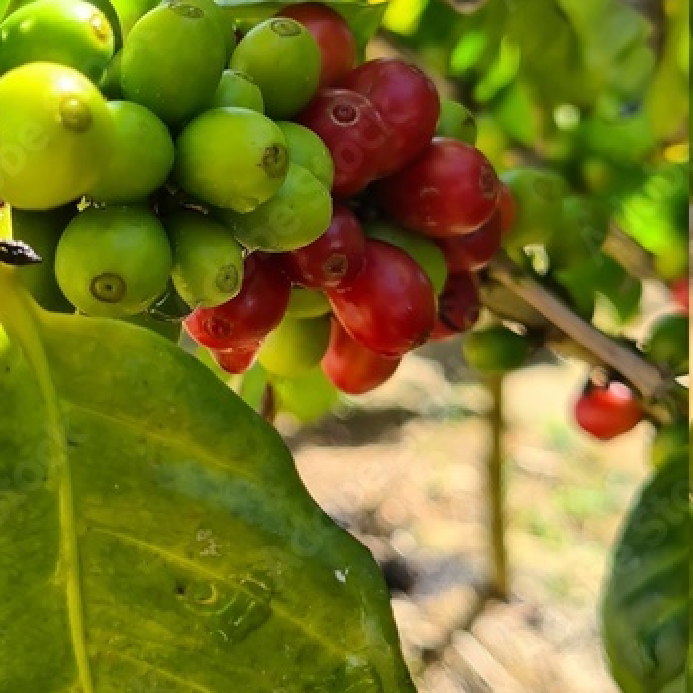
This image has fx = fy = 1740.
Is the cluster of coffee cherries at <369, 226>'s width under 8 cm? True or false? True.
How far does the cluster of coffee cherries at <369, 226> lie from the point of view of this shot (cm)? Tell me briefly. Close to 27.1 cm.
